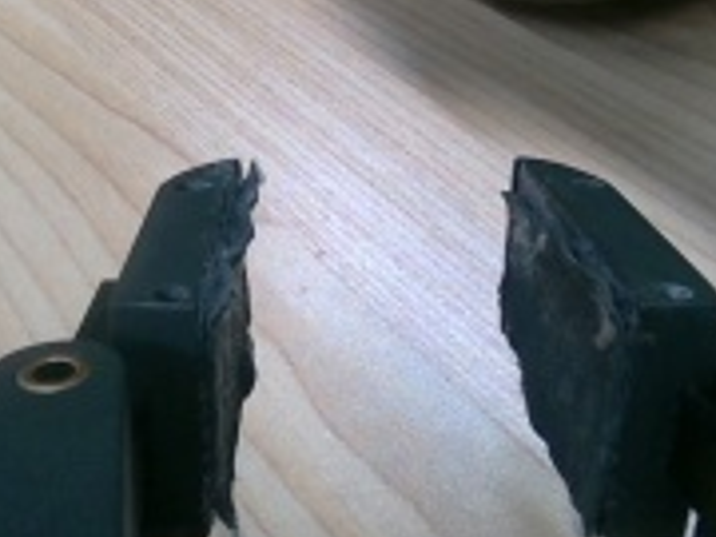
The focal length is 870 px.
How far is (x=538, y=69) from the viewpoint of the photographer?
17.7 centimetres

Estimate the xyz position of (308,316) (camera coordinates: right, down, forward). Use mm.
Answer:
(-9, 8, 159)

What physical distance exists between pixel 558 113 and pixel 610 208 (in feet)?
0.28

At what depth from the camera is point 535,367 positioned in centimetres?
9.9

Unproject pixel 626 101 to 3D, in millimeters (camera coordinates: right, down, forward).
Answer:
(52, -33, 170)

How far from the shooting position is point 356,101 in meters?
0.18

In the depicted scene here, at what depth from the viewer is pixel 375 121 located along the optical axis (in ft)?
0.58

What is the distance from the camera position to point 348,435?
147mm

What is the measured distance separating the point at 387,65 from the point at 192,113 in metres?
0.04

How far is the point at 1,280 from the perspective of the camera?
0.17 metres

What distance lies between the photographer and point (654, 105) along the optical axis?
0.552 feet

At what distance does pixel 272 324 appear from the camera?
0.16 meters

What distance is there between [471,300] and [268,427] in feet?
0.14

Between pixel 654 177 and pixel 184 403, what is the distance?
0.373 ft

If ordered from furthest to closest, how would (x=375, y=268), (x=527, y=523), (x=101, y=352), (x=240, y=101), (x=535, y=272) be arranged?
(x=240, y=101) → (x=375, y=268) → (x=527, y=523) → (x=535, y=272) → (x=101, y=352)

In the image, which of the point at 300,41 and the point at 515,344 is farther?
the point at 300,41

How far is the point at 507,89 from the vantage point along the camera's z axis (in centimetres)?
17.6

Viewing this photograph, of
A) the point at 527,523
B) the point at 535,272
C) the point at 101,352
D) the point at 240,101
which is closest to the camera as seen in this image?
the point at 101,352

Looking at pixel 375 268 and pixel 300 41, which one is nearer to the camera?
pixel 375 268

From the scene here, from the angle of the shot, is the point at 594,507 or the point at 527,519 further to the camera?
the point at 527,519

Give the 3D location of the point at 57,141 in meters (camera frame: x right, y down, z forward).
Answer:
(-0.068, -0.029, 0.191)
